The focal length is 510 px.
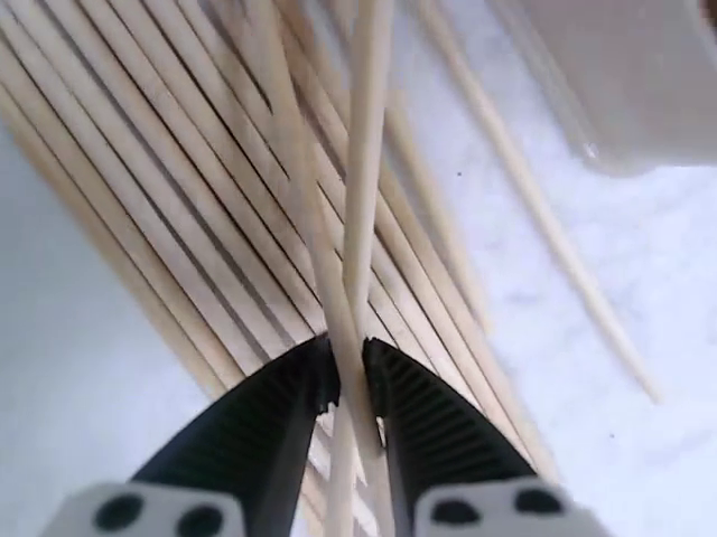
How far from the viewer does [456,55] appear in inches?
6.01

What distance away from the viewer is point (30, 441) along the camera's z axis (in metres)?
0.139

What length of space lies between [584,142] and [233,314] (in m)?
0.125

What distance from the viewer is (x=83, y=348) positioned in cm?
13.7

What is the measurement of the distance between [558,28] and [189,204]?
0.392 feet

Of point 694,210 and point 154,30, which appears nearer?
point 154,30

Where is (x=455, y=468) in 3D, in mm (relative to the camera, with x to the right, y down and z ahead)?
(17, 34, 84)

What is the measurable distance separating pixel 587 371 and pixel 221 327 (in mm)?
130

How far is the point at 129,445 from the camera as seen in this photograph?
0.476 feet

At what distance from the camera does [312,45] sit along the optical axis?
0.141m

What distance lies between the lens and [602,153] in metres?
0.170

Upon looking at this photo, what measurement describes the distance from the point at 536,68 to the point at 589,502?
6.36 inches

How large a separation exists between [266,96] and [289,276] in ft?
0.168

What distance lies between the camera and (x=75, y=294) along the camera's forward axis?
135mm

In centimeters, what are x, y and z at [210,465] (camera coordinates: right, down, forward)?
(-2.3, 3.4, 8.4)

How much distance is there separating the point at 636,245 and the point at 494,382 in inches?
2.79

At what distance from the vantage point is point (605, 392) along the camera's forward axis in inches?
7.40

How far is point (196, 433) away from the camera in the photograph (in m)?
0.091

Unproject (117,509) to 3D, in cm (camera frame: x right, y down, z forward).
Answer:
(-3.3, 3.5, 7.1)
